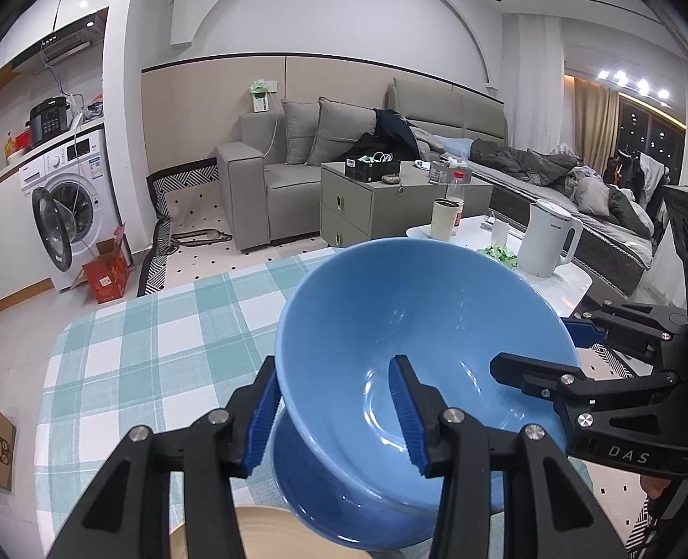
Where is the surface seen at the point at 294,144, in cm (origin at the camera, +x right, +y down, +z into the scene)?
(-32.2, -89.6, 168.5)

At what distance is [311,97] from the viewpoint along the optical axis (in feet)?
5.917

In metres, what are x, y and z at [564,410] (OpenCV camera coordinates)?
(0.101, 0.058, 0.087)

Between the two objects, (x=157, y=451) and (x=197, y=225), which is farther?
(x=197, y=225)

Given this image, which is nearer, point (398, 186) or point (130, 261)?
point (398, 186)

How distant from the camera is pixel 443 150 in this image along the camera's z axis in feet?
5.485

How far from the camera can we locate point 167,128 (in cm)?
143.8

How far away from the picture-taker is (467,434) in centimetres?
6.7

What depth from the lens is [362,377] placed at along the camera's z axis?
16.7cm

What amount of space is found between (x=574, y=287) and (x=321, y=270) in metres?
0.987

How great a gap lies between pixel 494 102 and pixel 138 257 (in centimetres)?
387.5

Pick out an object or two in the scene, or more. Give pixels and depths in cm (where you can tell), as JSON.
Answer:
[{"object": "grey sofa", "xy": [271, 168]}, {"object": "large blue bowl", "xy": [426, 333], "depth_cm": 19.2}, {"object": "white kettle", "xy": [548, 242], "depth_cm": 70.0}, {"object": "cream plate", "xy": [265, 547]}, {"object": "red cap", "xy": [458, 175], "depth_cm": 83.8}, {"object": "cream cup", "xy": [444, 218], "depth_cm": 83.3}]

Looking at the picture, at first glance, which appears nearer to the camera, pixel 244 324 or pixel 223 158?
pixel 244 324

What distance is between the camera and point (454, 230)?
94.7cm

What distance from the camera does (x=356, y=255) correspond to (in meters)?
0.174

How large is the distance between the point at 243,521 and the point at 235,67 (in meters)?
2.206

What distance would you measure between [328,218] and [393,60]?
1.825 metres

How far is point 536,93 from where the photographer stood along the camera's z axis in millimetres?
2139
